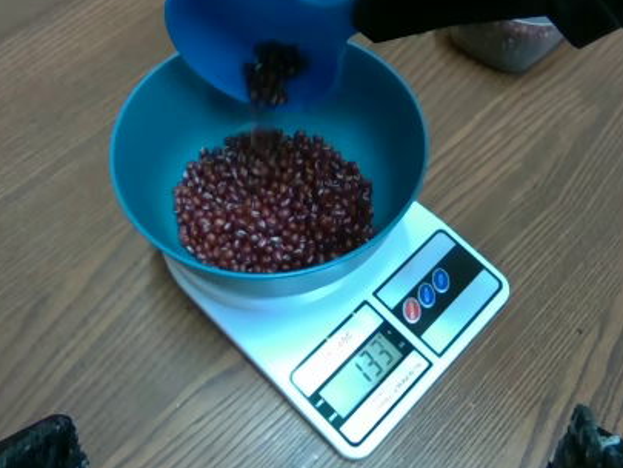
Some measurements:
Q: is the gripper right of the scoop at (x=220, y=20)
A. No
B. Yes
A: B
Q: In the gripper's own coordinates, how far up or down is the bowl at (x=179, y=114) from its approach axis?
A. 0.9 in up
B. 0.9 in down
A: A
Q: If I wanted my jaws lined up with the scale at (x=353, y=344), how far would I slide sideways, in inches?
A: 0.6 in right
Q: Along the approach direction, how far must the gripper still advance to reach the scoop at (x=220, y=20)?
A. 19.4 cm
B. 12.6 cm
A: A
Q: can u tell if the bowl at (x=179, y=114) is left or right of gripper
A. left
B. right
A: A
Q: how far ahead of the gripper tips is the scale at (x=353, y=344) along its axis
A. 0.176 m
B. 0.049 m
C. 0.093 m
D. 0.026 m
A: A
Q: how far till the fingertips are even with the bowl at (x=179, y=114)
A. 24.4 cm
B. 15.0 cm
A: A
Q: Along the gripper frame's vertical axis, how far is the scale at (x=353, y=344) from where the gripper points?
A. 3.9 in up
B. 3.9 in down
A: B
